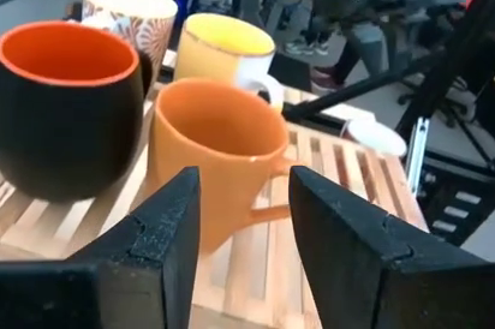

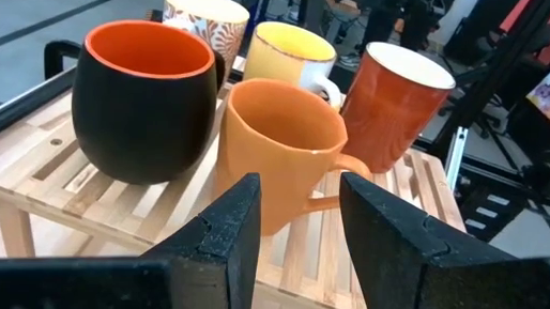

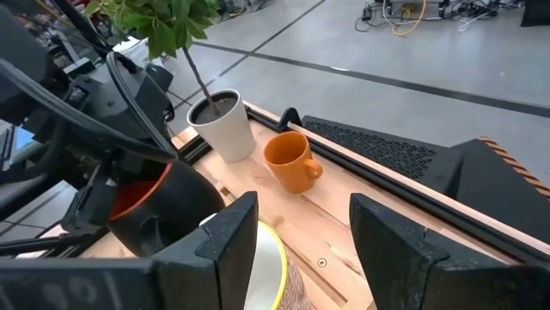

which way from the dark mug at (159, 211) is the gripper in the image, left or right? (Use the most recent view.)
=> right
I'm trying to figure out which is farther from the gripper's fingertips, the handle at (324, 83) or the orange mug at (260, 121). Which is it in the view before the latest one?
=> handle
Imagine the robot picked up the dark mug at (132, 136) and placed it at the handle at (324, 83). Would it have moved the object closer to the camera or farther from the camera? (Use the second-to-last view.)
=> farther
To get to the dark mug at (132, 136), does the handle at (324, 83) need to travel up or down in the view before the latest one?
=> down
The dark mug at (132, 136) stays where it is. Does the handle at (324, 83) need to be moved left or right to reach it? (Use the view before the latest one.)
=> left
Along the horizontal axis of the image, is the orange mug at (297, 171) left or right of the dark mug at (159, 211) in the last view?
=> right
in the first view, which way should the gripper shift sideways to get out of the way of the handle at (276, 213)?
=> left
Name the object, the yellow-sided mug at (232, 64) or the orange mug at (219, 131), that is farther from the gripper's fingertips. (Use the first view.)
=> yellow-sided mug
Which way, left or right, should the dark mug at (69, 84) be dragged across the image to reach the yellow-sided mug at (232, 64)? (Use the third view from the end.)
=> right
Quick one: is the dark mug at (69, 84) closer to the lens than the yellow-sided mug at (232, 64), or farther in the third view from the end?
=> closer
